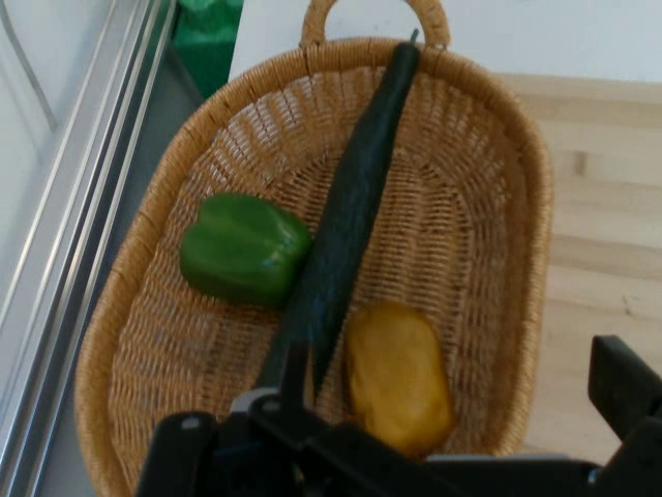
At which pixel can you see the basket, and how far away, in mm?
[495, 154], 439 mm

